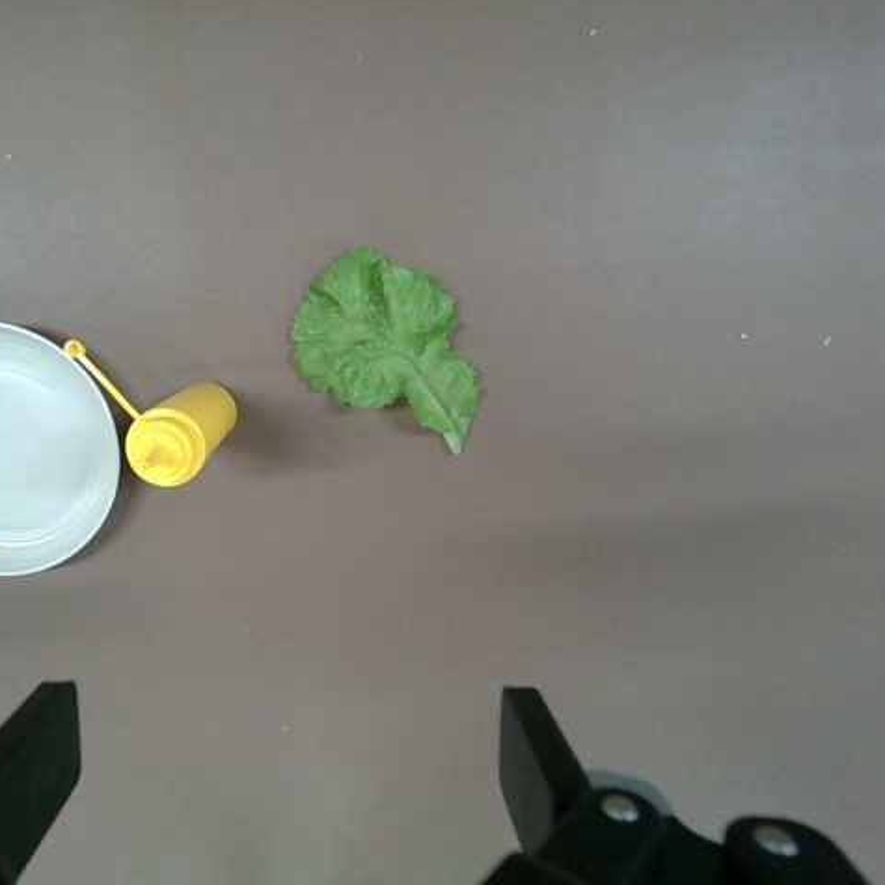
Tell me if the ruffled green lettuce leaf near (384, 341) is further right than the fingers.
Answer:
Yes.
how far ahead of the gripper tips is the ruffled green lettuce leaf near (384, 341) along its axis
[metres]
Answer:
0.387m.
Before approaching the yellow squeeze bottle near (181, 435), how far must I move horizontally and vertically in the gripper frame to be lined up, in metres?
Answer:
0.079m to the left; 0.034m up.
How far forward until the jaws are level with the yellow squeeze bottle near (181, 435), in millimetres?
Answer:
255mm.
